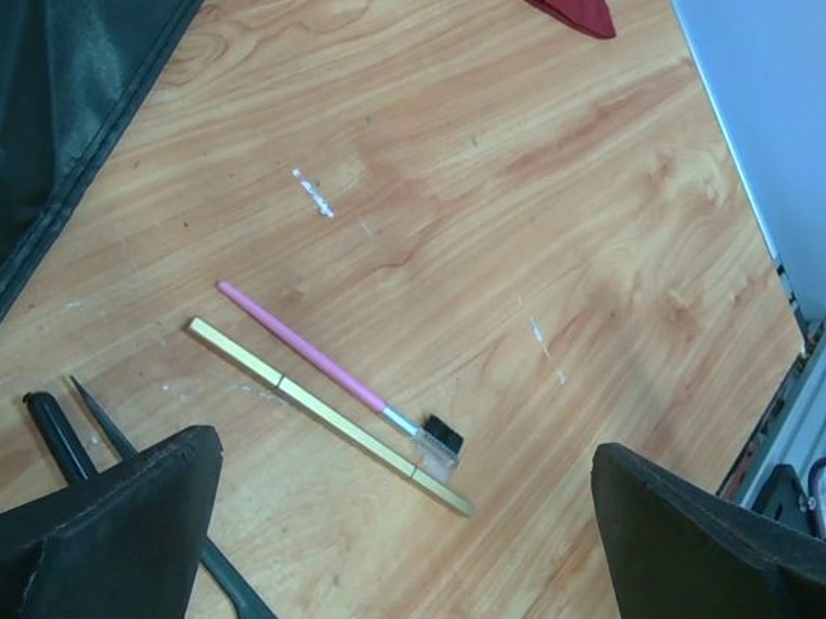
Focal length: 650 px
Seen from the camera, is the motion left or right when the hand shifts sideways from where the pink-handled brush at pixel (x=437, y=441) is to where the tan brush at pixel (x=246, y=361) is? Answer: Left
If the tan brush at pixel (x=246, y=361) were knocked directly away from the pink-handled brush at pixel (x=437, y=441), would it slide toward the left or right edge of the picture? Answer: Left
